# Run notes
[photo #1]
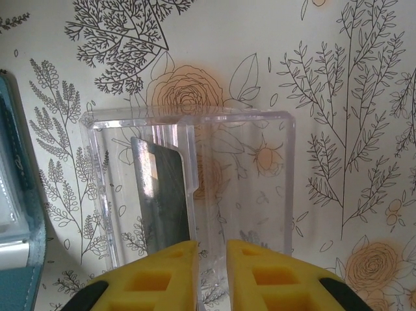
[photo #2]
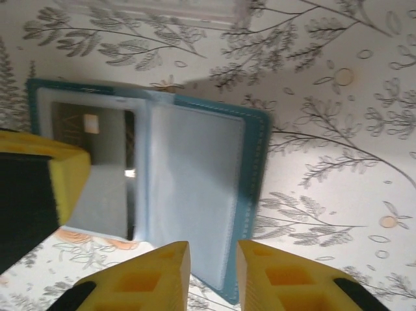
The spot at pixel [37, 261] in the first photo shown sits 5.1 inches from the camera.
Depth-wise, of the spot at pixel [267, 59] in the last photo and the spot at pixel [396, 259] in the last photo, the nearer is the spot at pixel [267, 59] in the last photo.
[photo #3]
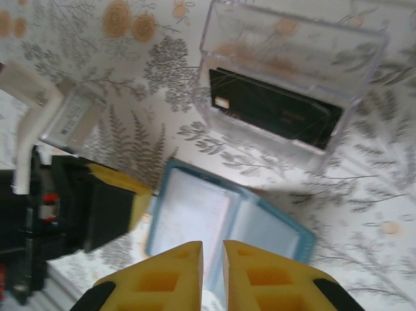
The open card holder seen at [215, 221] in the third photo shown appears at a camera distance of 8.7 inches.
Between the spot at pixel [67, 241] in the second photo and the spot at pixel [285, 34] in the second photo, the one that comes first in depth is the spot at pixel [285, 34] in the second photo.
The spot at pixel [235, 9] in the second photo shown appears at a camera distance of 5.0 inches.
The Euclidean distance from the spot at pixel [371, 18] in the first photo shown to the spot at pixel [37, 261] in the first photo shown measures 8.7 inches.
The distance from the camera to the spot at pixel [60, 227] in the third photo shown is 6.1 inches.
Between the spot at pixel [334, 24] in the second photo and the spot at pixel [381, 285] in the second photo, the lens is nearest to the spot at pixel [334, 24] in the second photo.
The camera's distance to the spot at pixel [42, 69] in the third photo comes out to 12.9 inches.
